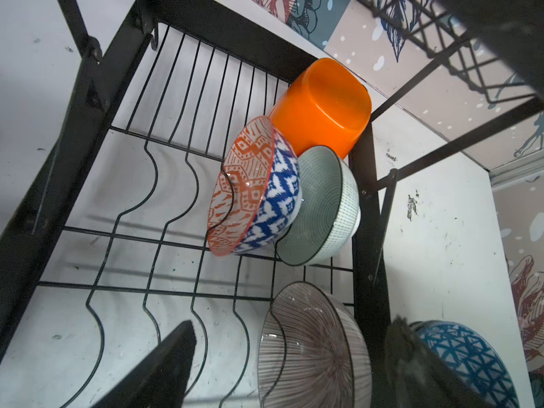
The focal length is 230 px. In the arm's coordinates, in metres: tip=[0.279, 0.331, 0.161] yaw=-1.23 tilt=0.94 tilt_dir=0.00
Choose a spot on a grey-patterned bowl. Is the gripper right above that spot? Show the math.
Grey-patterned bowl: at (313, 356)
Going straight down, the gripper lands at: (224, 315)
Gap right in the picture ≈ 0.077 m
Gap up in the picture ≈ -0.032 m
Picture right, in the arm's axes = (cos(yaw), sin(yaw)) = (cos(-1.23), sin(-1.23)) = (0.334, -0.942)
Picture up, in the arm's axes = (-sin(yaw), cos(yaw)) = (0.942, 0.334)
Move = gap right × picture right + gap up × picture up = 0.077 × (0.334, -0.942) + (-0.032) × (0.942, 0.334) = (-0.004, -0.083) m
Target = tip + move = (0.279, 0.331) + (-0.004, -0.083) = (0.275, 0.248) m
Length of the move = √((-0.004)² + (-0.083)²) = 0.083 m
Lined up (within 0.02 m)? 0.083 ≥ 0.02, so no
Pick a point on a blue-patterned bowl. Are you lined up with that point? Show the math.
Blue-patterned bowl: at (454, 342)
Going straight down, the gripper lands at: (224, 315)
Gap right in the picture ≈ 0.222 m
Gap up in the picture ≈ -0.027 m
Picture right, in the arm's axes = (cos(yaw), sin(yaw)) = (cos(-1.23), sin(-1.23)) = (0.334, -0.942)
Picture up, in the arm's axes = (-sin(yaw), cos(yaw)) = (0.942, 0.334)
Move = gap right × picture right + gap up × picture up = 0.222 × (0.334, -0.942) + (-0.027) × (0.942, 0.334) = (0.049, -0.218) m
Target = tip + move = (0.279, 0.331) + (0.049, -0.218) = (0.328, 0.113) m
Length of the move = √(0.049² + (-0.218)²) = 0.223 m
Lined up (within 0.02 m)? 0.223 ≥ 0.02, so no
